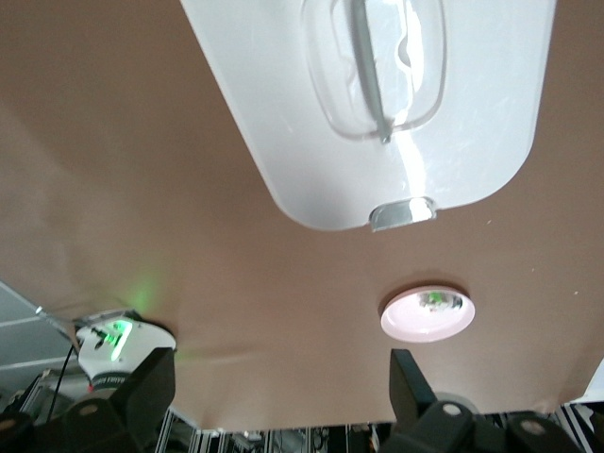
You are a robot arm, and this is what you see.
The nearer to the camera, of the surface at (281, 217) and the surface at (308, 177), is the surface at (308, 177).
The estimated depth of the surface at (254, 415) from the camera is 117.9 cm.
The distance from the surface at (324, 406) to the surface at (254, 415) is 24.0 cm.
The real-world distance between the surface at (308, 177) and the surface at (281, 217) is approximately 24.1 cm.
Measured from the camera, the surface at (25, 247) is 63.1 cm away.
In camera coordinates, the surface at (189, 148) has a depth of 48.9 cm.
Comparing the surface at (324, 406) and the surface at (223, 158), the more distant object is the surface at (324, 406).
